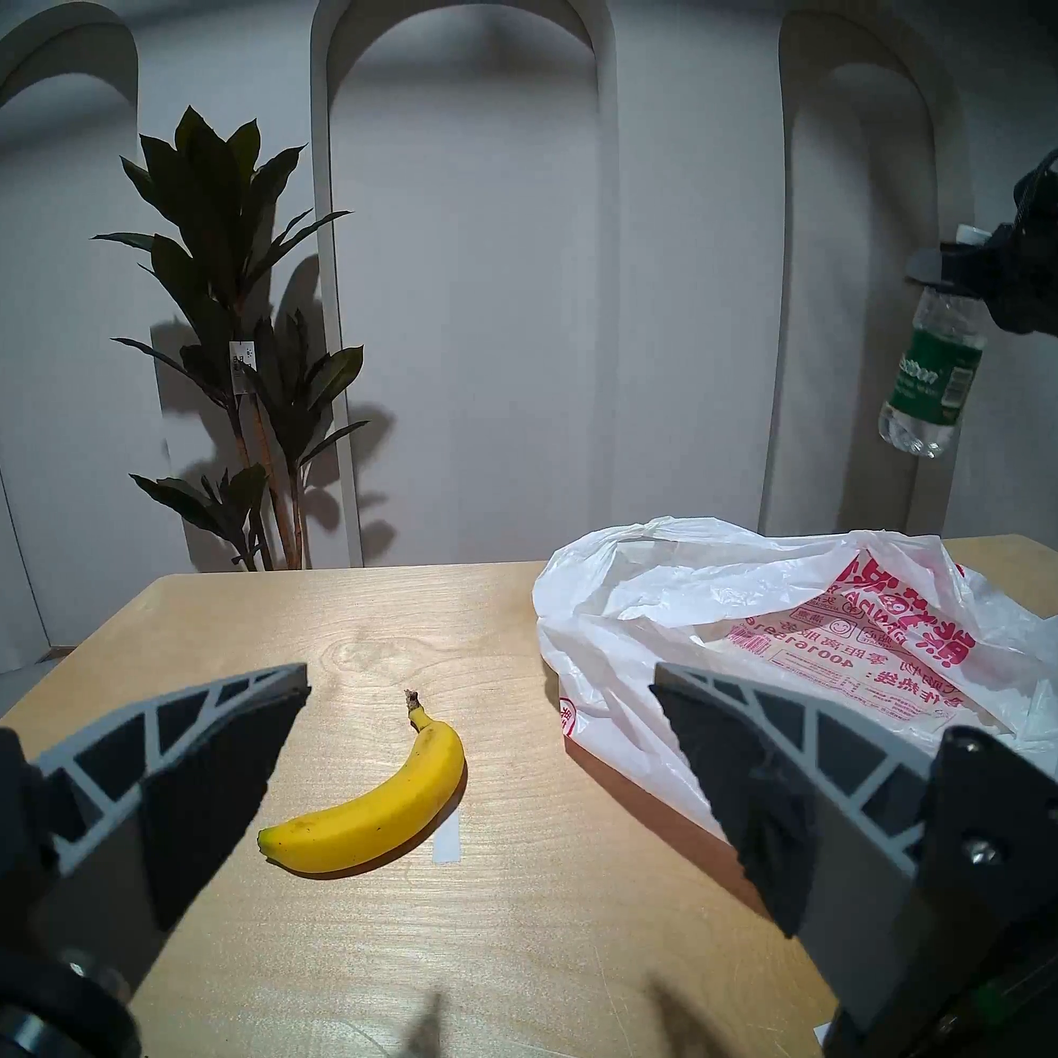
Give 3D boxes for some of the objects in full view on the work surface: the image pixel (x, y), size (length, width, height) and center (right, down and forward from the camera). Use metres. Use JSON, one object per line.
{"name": "yellow banana", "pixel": [358, 831], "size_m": [0.114, 0.053, 0.030], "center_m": [-0.080, 0.152, 0.263]}

